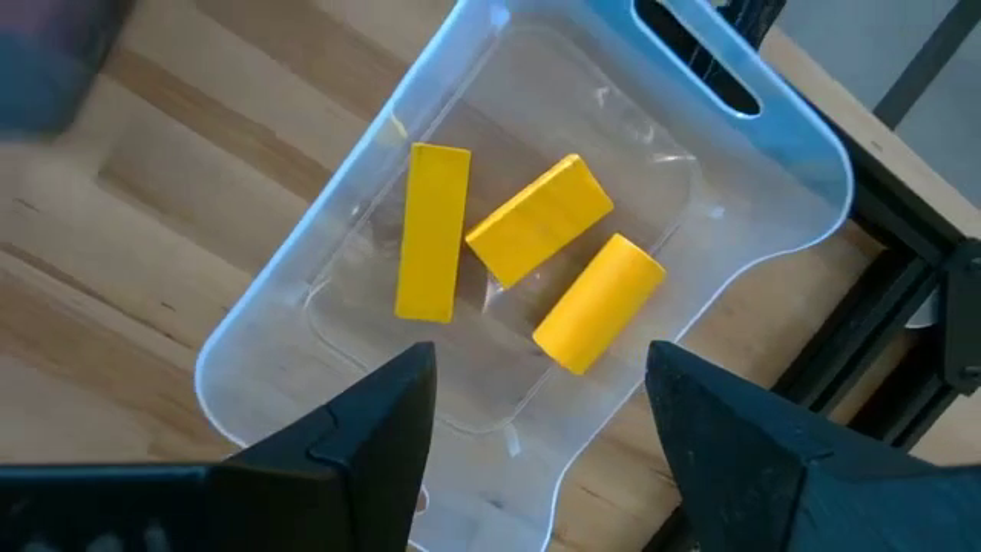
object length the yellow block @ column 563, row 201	6.0 centimetres
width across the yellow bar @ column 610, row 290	3.0 centimetres
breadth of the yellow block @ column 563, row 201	3.0 centimetres
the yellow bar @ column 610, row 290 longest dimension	6.2 centimetres
